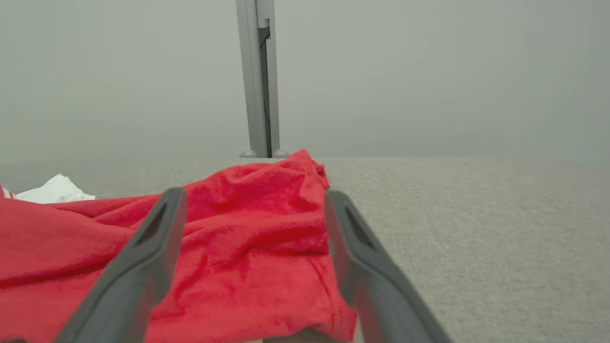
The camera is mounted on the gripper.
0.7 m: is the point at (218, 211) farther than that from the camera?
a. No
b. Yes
a
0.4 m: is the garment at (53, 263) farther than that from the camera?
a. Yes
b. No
b
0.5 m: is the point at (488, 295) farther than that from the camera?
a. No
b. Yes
a
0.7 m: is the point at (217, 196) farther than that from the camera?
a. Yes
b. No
b
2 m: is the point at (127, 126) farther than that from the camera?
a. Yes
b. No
b
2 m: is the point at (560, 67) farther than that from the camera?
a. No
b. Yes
a
